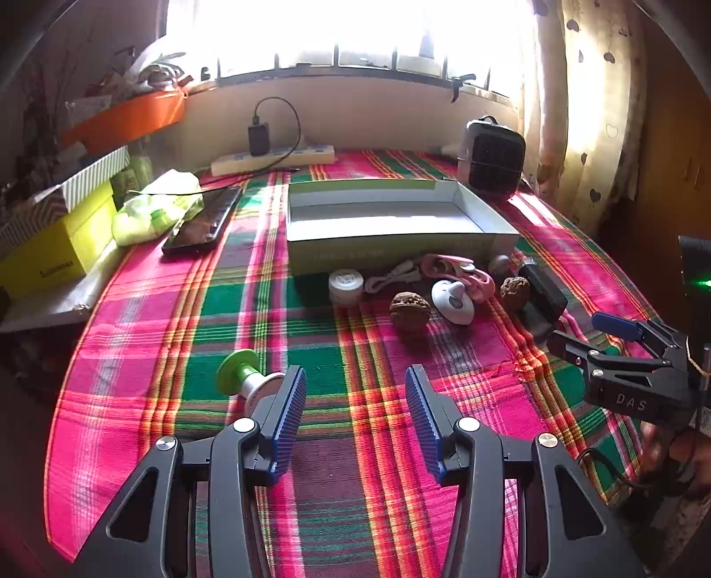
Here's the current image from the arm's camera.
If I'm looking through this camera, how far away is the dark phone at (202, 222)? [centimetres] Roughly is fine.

30 centimetres

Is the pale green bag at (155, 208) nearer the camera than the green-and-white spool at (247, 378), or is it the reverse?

The green-and-white spool

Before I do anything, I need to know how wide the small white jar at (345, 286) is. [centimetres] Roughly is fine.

3 centimetres

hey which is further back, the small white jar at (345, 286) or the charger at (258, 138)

The charger

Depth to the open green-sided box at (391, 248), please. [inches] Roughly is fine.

9 inches

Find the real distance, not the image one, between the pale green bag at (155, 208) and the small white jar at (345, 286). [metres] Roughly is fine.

0.28 metres

